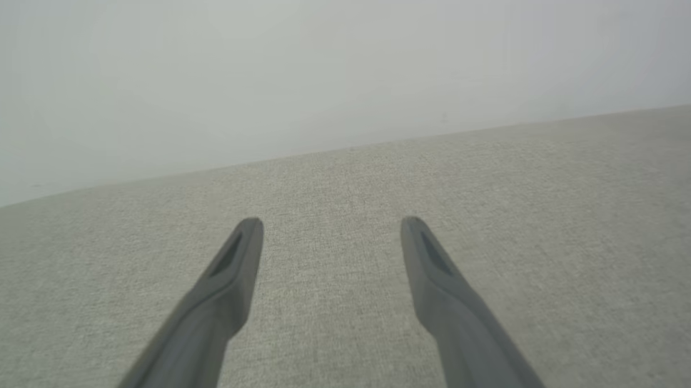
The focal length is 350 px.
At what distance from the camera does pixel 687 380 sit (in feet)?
0.419

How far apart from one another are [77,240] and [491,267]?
0.290 meters

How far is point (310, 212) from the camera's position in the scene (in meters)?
0.252

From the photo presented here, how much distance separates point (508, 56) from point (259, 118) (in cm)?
37.3

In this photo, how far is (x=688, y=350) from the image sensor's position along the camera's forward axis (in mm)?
137

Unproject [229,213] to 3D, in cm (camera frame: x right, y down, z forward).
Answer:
(-8.8, 1.5, 26.5)

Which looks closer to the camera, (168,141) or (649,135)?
(649,135)

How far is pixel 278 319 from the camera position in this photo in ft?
0.568

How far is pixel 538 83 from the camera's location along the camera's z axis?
54.0 cm

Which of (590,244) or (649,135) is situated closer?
(590,244)

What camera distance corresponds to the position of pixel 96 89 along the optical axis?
46.6cm

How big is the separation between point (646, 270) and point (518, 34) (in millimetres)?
429

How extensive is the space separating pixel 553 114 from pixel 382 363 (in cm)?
56.8

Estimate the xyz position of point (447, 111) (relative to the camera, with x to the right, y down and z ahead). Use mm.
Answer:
(156, -127, 544)

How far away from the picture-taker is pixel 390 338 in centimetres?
15.8

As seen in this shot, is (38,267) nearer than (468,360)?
No

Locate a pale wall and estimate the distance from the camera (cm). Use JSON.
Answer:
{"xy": [317, 51], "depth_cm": 47.5}

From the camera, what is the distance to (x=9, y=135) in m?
0.484
